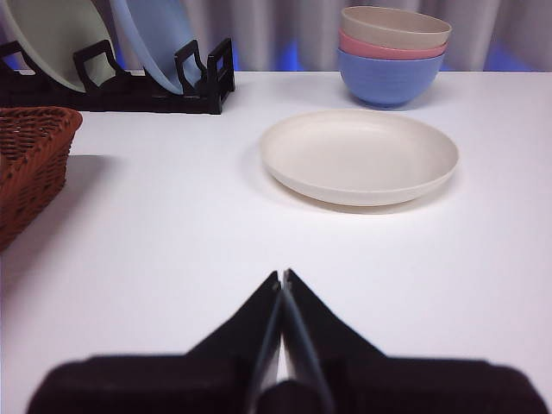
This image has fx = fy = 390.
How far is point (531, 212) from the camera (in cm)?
35.3
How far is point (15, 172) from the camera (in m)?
0.279
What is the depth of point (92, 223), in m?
0.339
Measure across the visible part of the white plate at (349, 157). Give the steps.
True size ≈ 19.0 cm
Edges: (262, 157), (458, 157)
Apparent size = 458 - 262 = 196 px
